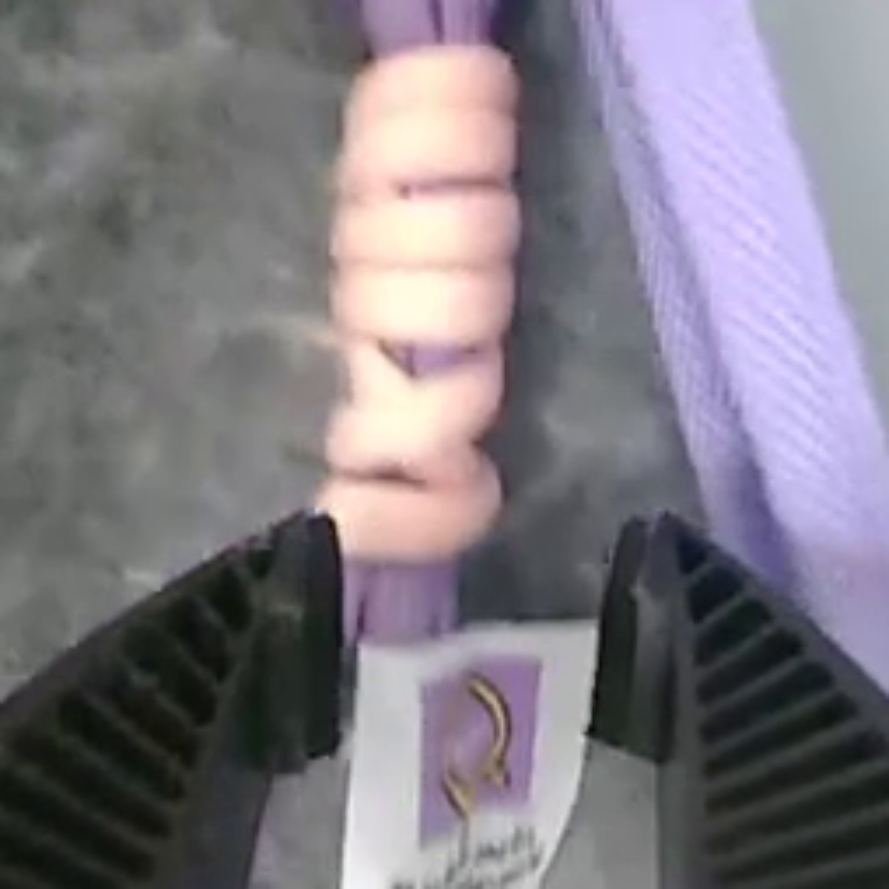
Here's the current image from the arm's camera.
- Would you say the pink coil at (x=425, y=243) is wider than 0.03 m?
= nope
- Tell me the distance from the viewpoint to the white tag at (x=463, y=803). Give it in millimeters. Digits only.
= 138
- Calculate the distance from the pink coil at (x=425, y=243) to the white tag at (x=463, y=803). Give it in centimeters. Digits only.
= 5.1
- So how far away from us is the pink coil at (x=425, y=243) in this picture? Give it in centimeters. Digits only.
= 12.4
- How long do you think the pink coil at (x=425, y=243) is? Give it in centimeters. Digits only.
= 4.2
